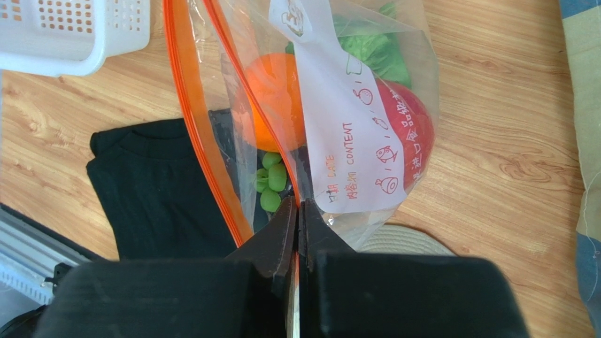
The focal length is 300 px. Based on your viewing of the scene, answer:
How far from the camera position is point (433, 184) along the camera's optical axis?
1.062ft

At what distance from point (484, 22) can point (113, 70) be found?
43.8cm

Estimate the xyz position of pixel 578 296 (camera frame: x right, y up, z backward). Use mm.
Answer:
(290, -132, -309)

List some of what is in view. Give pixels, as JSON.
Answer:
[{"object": "zip-top bag", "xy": [353, 140]}, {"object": "fake food", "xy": [271, 99]}]

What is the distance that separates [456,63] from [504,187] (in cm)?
13.4

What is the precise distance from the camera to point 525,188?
300 millimetres

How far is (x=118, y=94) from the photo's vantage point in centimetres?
41.0

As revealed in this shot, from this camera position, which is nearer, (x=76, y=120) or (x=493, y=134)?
(x=493, y=134)

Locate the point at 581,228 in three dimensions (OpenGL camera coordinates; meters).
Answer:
(0.264, -0.056, -0.277)

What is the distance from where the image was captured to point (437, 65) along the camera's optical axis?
29.5 cm

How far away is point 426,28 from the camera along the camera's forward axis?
0.940ft

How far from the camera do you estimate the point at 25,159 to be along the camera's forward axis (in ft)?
1.606

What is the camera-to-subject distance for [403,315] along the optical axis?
0.030 metres

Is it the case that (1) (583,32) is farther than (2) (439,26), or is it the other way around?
(2) (439,26)

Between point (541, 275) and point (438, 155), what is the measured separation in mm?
167

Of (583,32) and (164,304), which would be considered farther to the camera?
(583,32)

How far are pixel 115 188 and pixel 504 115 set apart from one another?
486mm

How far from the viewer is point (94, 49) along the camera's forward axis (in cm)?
27.9
